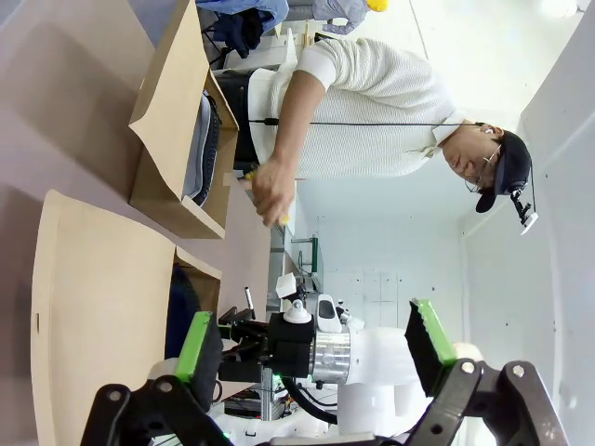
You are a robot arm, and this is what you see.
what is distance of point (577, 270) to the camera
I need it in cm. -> 198.4 cm
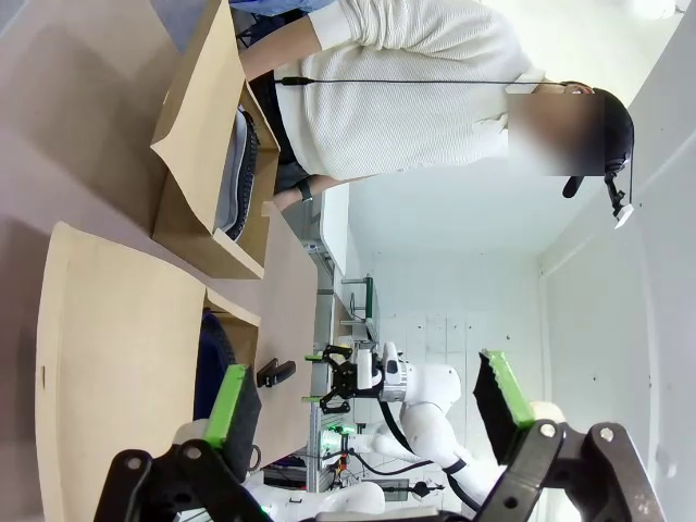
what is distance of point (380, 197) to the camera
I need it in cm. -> 371.7 cm
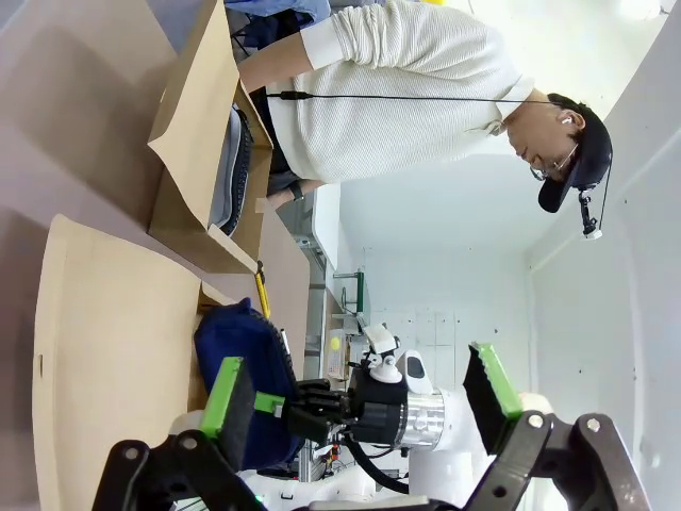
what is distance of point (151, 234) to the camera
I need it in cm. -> 43.9 cm
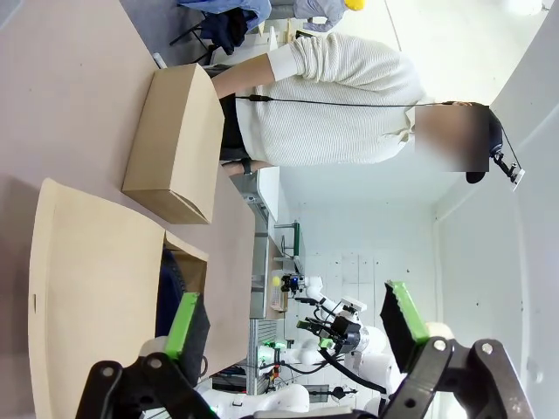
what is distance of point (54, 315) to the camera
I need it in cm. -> 21.8 cm
